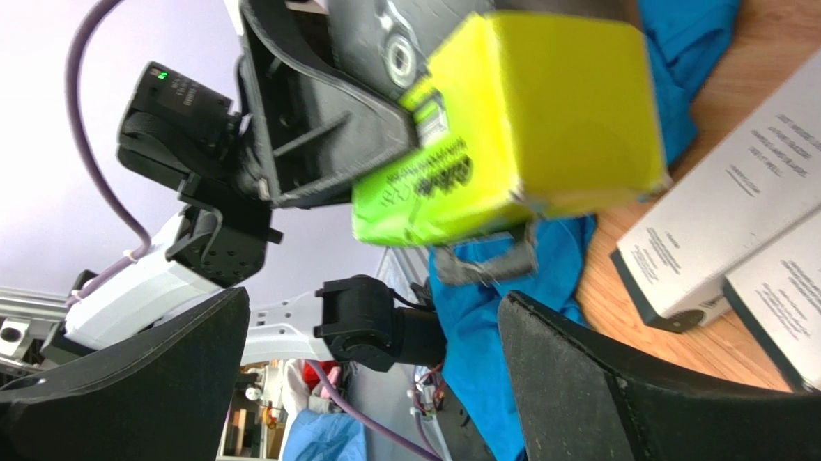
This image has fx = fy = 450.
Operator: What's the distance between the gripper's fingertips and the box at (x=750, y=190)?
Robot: around 18.7 centimeters
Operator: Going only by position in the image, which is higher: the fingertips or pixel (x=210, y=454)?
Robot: the fingertips
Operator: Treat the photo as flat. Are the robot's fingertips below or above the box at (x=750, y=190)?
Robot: below
